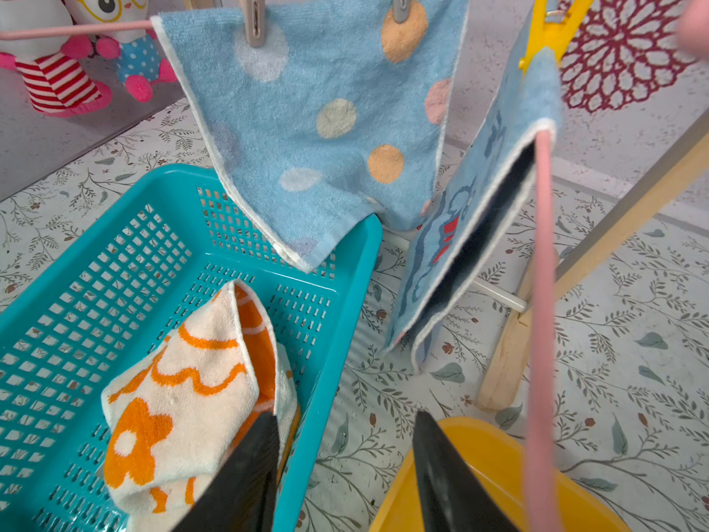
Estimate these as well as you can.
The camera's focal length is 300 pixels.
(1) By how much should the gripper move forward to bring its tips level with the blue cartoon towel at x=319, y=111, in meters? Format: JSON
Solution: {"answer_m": 0.255}
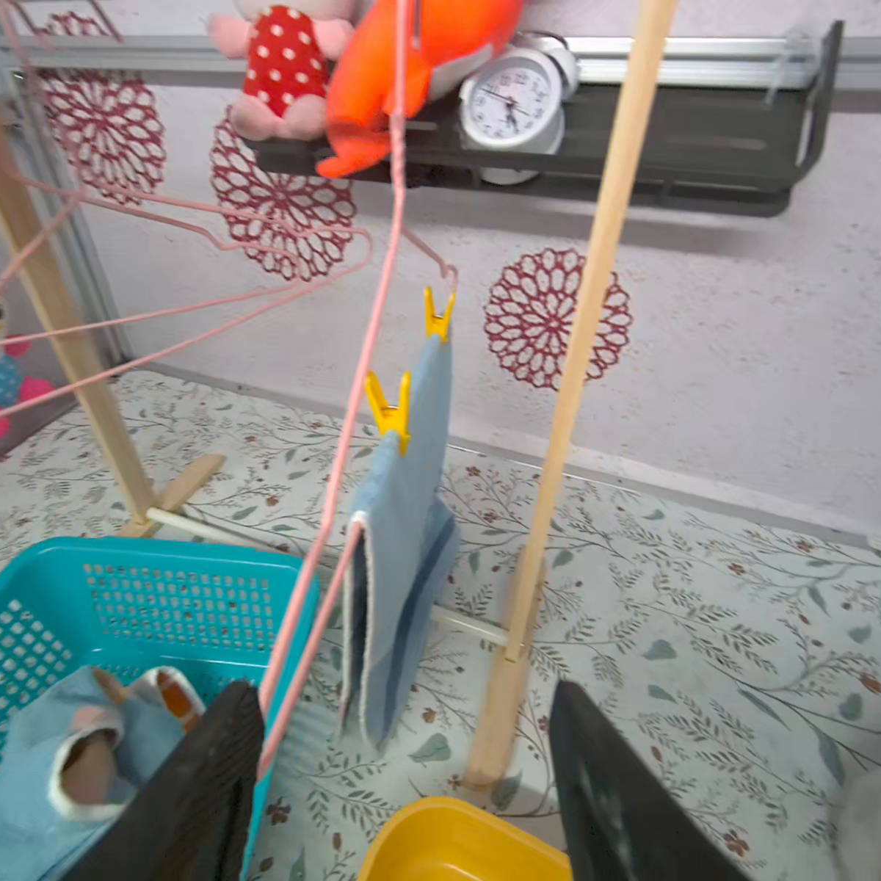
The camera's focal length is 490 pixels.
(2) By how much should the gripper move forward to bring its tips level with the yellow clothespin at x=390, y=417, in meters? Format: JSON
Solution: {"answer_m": 0.206}
